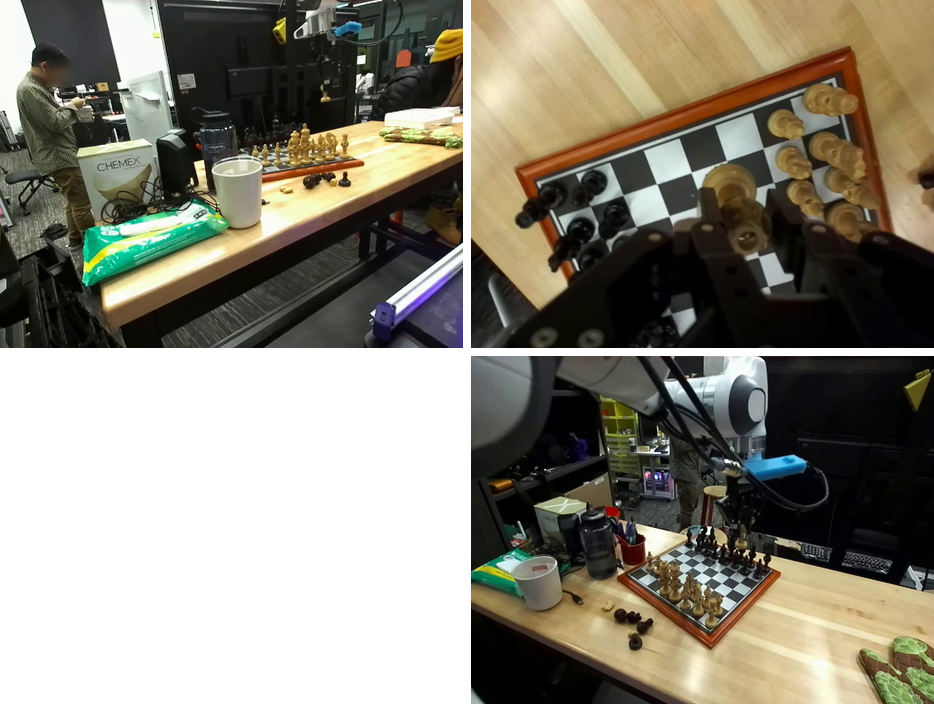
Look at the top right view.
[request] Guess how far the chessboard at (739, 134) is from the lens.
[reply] 36.8 centimeters
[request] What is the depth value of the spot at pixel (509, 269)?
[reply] 42.4 centimeters
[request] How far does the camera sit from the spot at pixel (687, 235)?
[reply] 12.8 centimeters
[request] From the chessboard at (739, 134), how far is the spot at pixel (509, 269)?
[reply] 32.3 centimeters
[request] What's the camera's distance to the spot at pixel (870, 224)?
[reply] 40.1 centimeters
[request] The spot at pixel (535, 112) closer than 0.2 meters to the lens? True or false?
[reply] false
